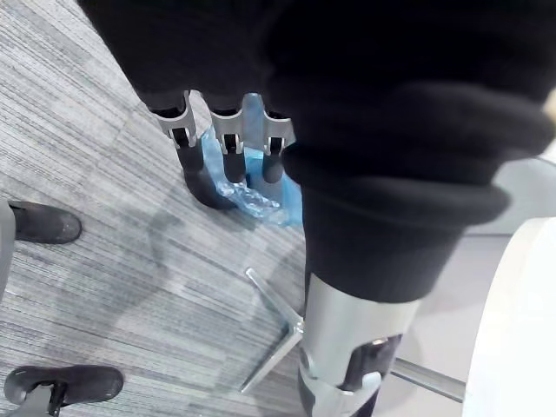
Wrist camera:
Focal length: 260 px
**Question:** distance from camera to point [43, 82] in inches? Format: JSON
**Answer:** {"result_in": 18.3}

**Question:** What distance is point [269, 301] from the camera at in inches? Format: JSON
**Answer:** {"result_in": 29.1}

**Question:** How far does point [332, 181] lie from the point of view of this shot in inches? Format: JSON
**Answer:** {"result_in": 2.4}

